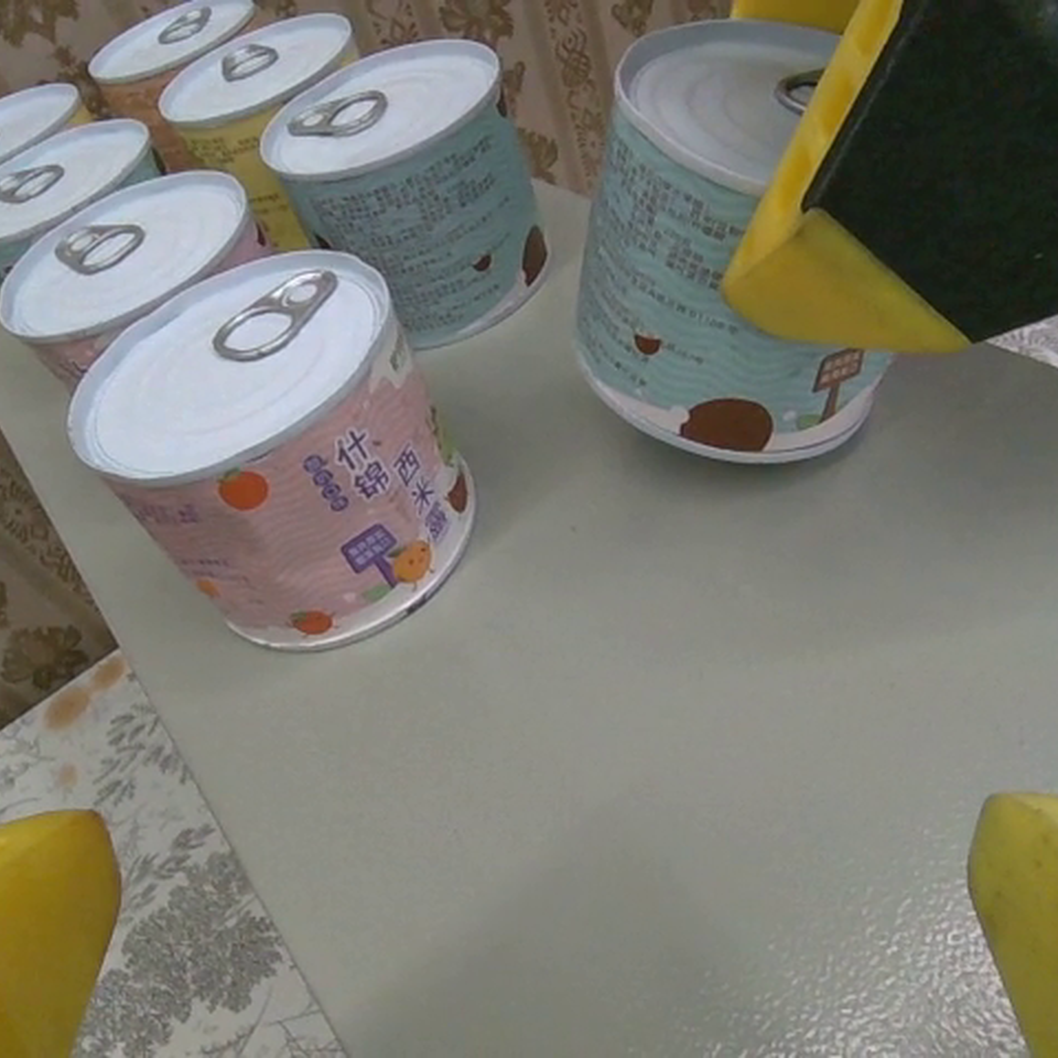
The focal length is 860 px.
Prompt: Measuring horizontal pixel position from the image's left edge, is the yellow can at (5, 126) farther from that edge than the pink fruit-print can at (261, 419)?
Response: no

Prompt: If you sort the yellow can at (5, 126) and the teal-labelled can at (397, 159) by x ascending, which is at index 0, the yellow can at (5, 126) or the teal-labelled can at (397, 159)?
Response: the yellow can

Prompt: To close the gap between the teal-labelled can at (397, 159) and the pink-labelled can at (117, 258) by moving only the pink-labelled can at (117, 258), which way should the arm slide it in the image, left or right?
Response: right

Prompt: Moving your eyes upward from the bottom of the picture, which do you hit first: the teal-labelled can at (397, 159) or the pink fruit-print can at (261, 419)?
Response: the pink fruit-print can

